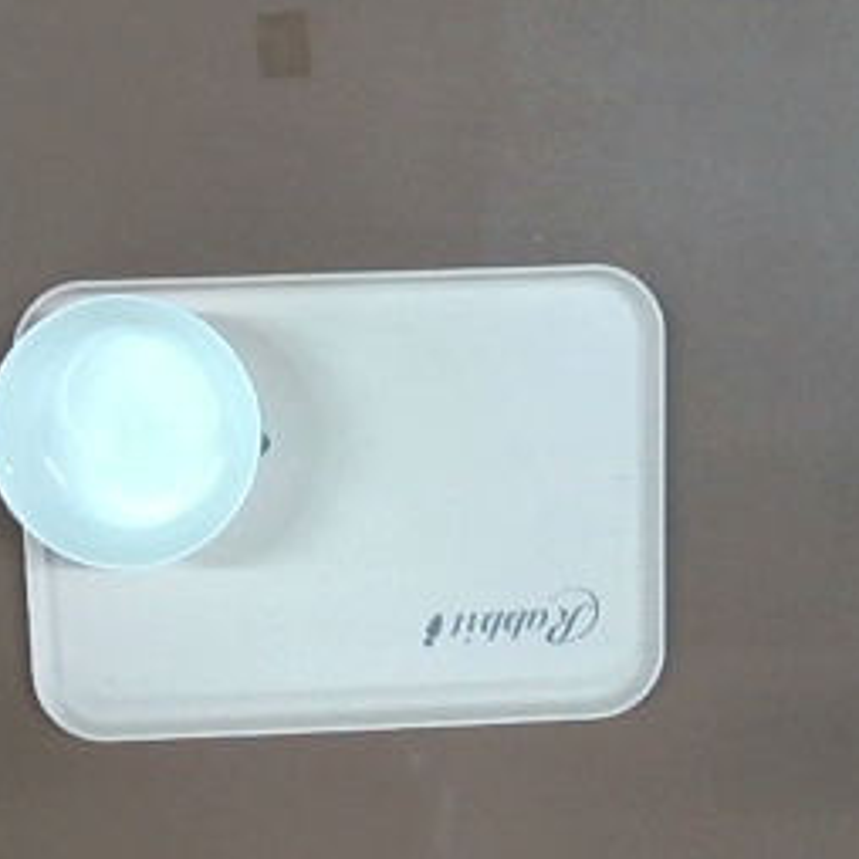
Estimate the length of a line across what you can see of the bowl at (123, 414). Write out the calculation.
Physical size ≈ 12.1 cm
Opposite edges: (123, 295), (123, 566)
Size in pixels = 566 − 295 = 271 px
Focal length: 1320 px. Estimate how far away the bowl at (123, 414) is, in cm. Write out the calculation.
Depth = focal length × physical size ÷ size in pixels = 1320 × 12.1 ÷ 271 = 58.9 cm
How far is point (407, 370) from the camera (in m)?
0.622
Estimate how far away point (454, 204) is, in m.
0.615
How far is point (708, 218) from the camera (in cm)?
62.1
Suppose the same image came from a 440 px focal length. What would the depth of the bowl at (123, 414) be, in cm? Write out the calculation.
Depth = focal length × physical size ÷ size in pixels = 440 × 12.1 ÷ 271 = 19.6 cm
